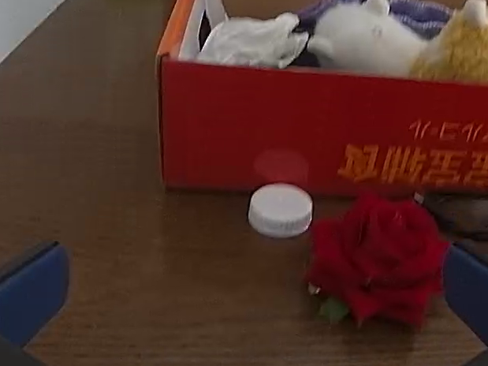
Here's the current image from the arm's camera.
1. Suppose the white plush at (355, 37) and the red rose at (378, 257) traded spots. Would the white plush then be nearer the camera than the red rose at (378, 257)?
yes
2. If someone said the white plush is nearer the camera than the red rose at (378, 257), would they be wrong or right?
wrong
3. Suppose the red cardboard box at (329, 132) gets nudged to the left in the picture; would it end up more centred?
yes
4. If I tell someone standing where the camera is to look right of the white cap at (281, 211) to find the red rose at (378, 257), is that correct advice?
yes
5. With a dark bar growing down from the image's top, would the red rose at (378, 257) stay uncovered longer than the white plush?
yes
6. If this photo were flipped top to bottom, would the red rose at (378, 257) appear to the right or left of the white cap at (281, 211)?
right
